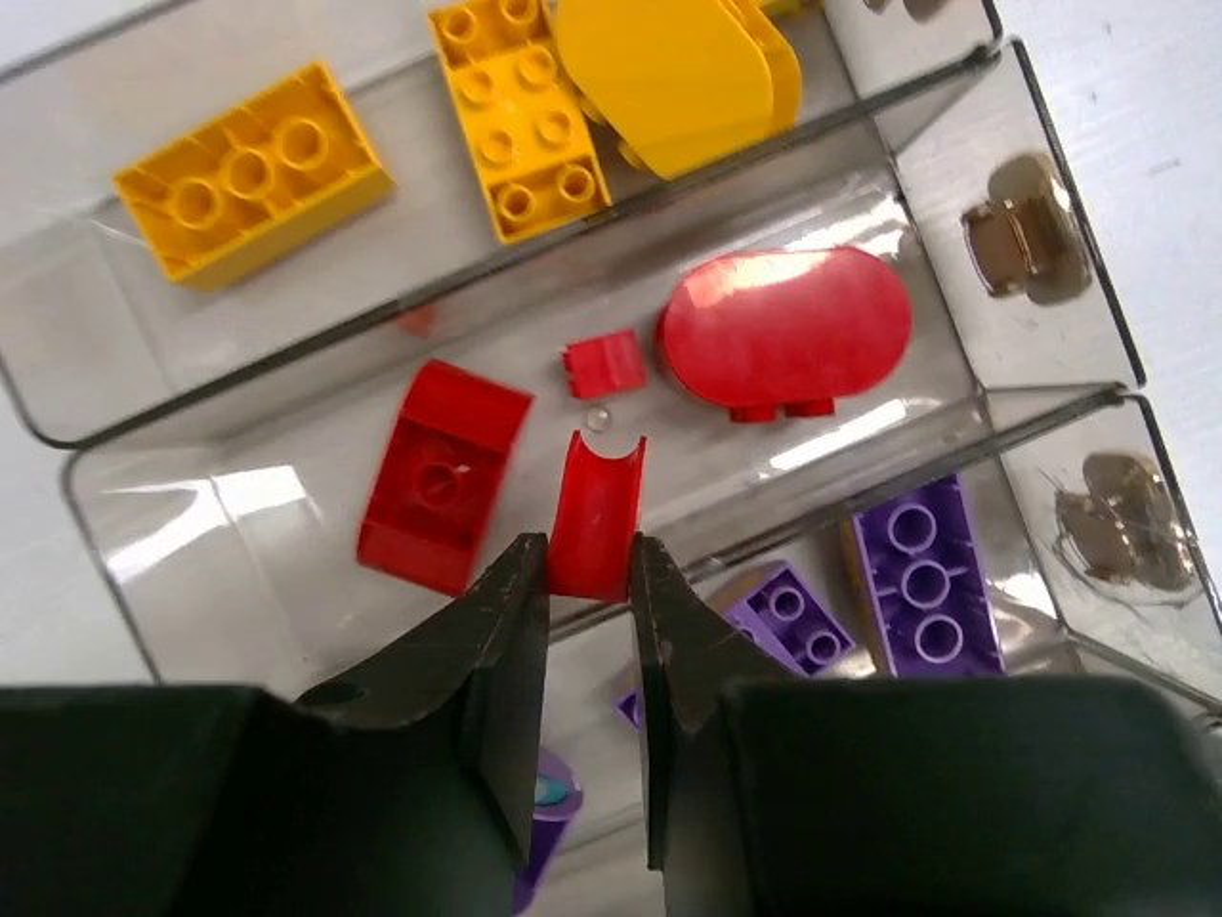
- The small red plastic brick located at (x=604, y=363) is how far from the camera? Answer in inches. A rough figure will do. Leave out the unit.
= 8
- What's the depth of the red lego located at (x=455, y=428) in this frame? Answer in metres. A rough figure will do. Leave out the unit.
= 0.20
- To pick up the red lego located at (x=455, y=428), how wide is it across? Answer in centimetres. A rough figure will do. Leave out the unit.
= 3
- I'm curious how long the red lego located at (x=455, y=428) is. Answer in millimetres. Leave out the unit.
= 58
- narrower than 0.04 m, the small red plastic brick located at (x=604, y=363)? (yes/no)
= Yes.
